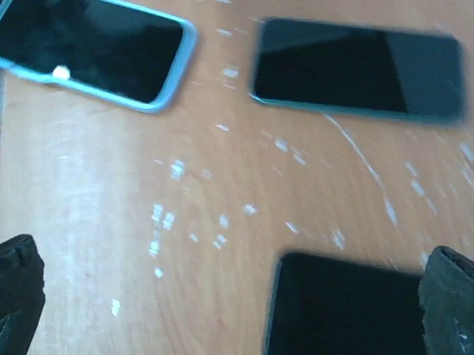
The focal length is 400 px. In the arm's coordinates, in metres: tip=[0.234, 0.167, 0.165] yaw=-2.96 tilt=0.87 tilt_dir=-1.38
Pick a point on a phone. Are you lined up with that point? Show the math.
Phone: at (119, 51)
Spot straight below the gripper: (238, 272)
Gap right in the picture ≈ -0.086 m
Gap up in the picture ≈ 0.151 m
Picture right, in the arm's axes = (cos(yaw), sin(yaw)) = (cos(-2.96), sin(-2.96)) = (-0.984, -0.181)
Picture up, in the arm's axes = (-sin(yaw), cos(yaw)) = (0.181, -0.984)
Move = gap right × picture right + gap up × picture up = -0.086 × (-0.984, -0.181) + 0.151 × (0.181, -0.984) = (0.112, -0.133) m
Goal = tip + move = (0.234, 0.167) + (0.112, -0.133) = (0.346, 0.034) m
Length of the move = √(0.112² + (-0.133)²) = 0.174 m
Lined up (within 0.02 m)? 0.174 ≥ 0.02, so no
